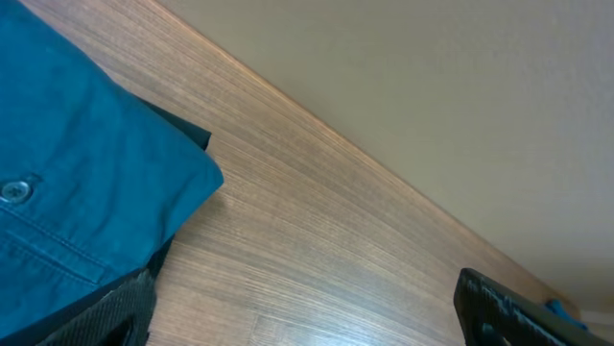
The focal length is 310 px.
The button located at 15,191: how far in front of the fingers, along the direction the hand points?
0.092 meters
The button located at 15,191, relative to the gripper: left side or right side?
left
